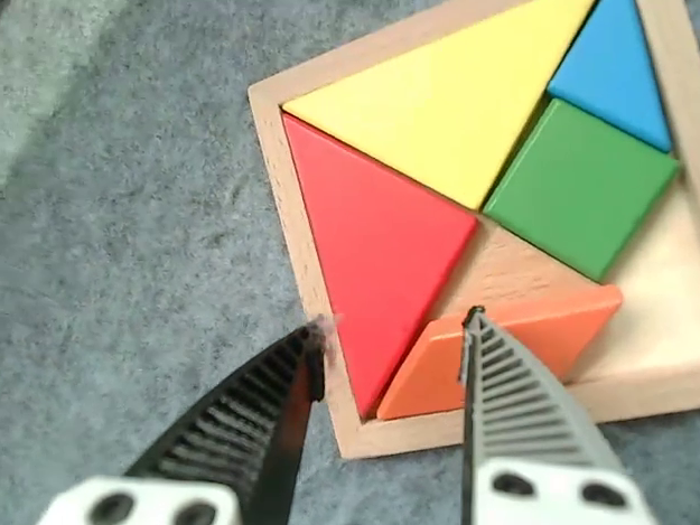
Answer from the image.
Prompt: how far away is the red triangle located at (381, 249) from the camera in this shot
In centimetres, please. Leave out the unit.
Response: 15.0

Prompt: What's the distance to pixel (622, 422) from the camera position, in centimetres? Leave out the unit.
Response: 14.0

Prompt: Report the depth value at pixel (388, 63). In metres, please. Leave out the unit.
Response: 0.148

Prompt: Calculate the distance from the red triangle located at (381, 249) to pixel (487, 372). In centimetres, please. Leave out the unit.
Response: 5.7

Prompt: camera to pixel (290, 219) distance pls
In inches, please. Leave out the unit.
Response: 6.3

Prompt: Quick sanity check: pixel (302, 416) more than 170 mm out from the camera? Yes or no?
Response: No.

